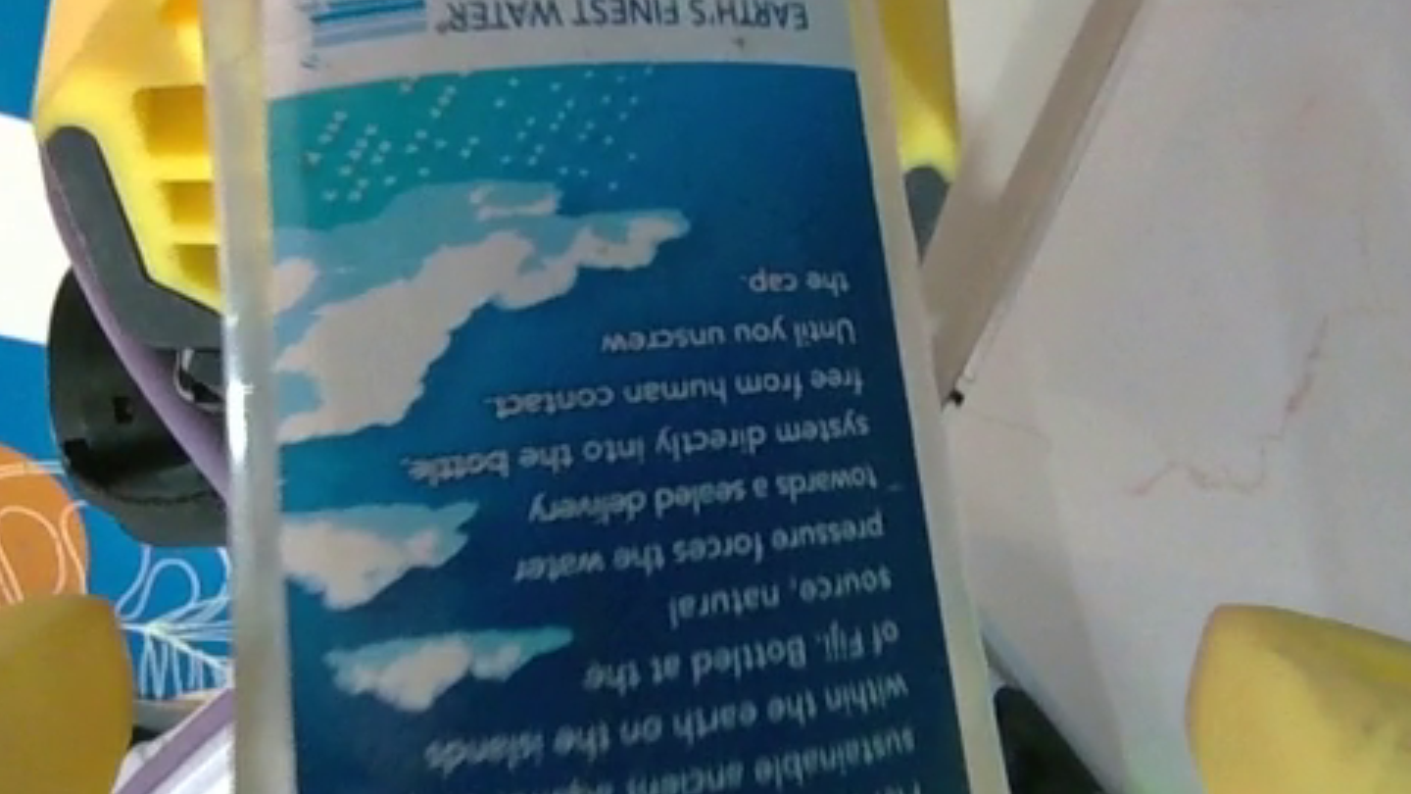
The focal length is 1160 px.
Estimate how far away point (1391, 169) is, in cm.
48.7
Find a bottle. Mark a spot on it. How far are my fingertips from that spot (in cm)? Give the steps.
Where the fingertips would meet: pixel (660, 654), depth ≈ 9.4 cm
Bottle: pixel (612, 654), depth ≈ 6.9 cm
Forward = object depth - fingertip depth = 6.9 - 9.4 = -2.5 cm
Right of the fingertips ≈ -0.3 cm
Down from the fingertips ≈ -0.9 cm
Straight-line distance = sqrt(forward^2 + right^2 + down^2) = sqrt((-2.5)^2 + (-0.3)^2 + (-0.9)^2) = 2.7 cm
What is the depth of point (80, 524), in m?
0.675
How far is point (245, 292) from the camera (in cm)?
7.6
